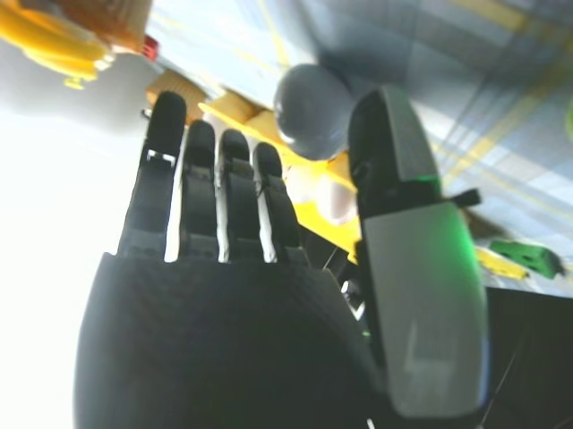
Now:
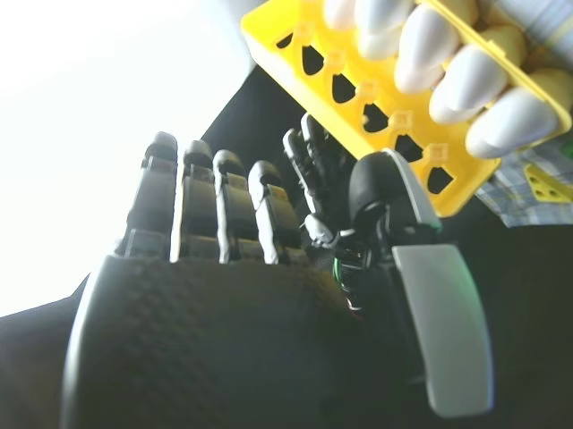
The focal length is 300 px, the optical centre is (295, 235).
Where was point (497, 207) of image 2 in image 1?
hidden
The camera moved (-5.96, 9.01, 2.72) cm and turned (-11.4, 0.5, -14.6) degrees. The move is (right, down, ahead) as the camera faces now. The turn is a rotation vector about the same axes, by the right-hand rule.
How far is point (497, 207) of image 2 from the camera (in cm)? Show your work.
Same point in image 1: hidden, so can't triangulate
Estimated depth ≈ 52.0 cm
